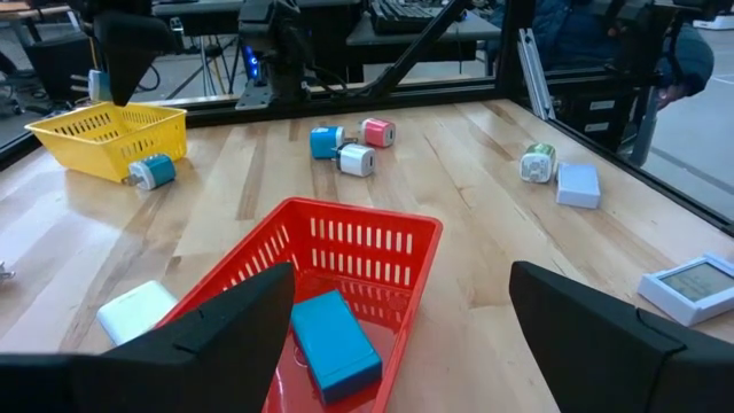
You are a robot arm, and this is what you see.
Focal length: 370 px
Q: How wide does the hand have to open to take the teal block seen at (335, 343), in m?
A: Side to side, the width of the teal block seen at (335, 343) is about 0.035 meters.
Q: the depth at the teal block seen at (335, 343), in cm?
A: The range from the camera to the teal block seen at (335, 343) is 20.6 centimeters.
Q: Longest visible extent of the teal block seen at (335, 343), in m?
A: At its longest, the teal block seen at (335, 343) measures roughly 0.061 meters.
